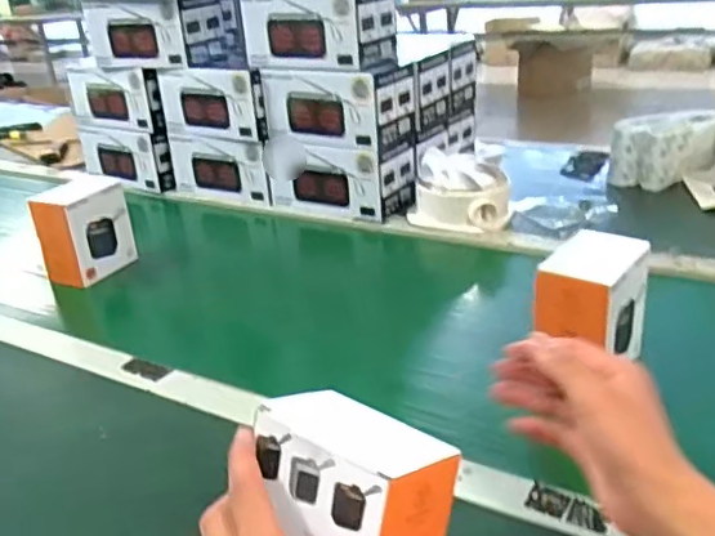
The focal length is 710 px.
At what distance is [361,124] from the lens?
36.68 inches

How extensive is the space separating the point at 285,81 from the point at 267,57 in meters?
0.045

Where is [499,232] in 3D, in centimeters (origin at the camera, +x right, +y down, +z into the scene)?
(18.3, -4.6, 92.0)

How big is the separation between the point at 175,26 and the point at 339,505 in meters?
0.841

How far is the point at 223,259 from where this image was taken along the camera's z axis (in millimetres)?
1137

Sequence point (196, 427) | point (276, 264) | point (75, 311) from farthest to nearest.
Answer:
point (276, 264) → point (75, 311) → point (196, 427)

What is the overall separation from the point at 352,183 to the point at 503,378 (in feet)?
1.766

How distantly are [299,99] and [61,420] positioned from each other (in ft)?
1.748

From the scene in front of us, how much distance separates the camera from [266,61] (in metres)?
0.976

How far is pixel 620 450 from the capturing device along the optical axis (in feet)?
1.268

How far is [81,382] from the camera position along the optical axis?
0.663 meters

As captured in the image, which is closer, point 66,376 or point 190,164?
point 66,376

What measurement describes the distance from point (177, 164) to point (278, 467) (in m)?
0.823

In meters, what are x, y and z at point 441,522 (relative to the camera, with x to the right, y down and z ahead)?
(0.045, 0.136, 0.383)

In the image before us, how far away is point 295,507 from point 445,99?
0.805m

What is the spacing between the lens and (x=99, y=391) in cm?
64.7

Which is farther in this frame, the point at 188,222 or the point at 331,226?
the point at 188,222

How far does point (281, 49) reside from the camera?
968mm

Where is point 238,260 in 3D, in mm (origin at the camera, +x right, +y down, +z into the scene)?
(-186, -11, 1122)

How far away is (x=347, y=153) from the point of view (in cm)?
95.7

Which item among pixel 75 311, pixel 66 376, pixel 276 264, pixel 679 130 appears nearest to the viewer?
pixel 66 376

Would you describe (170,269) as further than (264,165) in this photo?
Yes

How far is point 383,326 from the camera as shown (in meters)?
1.080
